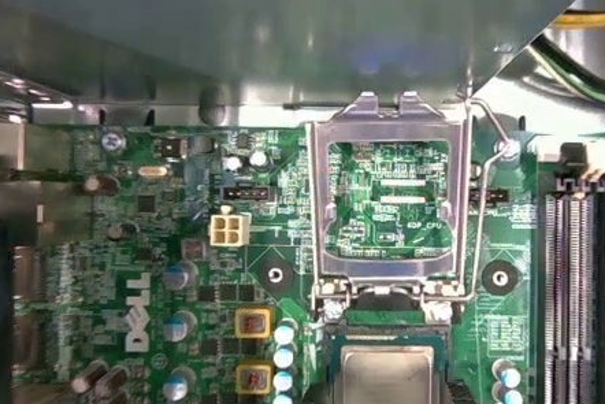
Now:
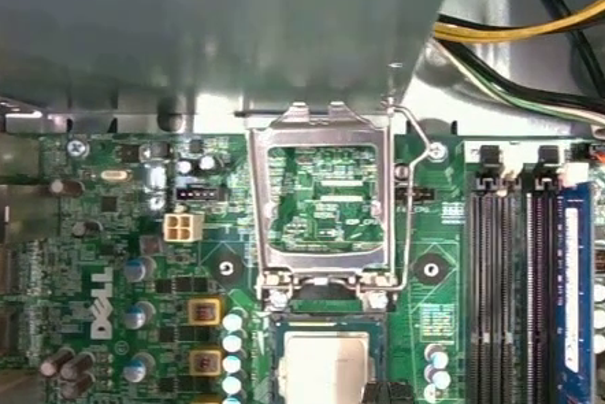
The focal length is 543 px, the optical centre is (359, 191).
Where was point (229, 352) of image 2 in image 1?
[279, 368]
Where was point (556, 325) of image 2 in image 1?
out of view
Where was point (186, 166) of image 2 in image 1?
[235, 162]
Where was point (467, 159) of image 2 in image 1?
[540, 158]
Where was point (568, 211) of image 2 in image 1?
out of view
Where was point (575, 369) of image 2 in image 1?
out of view
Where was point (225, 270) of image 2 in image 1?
[274, 277]
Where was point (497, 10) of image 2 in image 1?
out of view
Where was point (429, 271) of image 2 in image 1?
[497, 280]
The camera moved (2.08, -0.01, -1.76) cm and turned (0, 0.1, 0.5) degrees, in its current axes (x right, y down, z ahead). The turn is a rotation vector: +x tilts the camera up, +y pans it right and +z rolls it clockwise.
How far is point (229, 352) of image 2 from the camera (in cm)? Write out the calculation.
Match in image 1: (279, 368)
Lens distortion: small
Corrected for the turn = (279, 368) rotated by (0, -0.1, -0.5) degrees = (280, 369)
Parallax in x = 280 − 229 = 51 px
Pixels from centre = 280 − 359 = -79 px
Depth = (focal length × move right − pixels from centre × move ahead) / parallax = (543 × 2.08 − (-79) × (-1.76)) / 51 = (1129.44 − 139.04) / 51 = 990.4 / 51 = 19.4 cm
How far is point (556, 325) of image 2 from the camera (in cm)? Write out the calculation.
Match in image 1: out of view, so can't triangulate
Depth by eye ≈ 19.0 cm
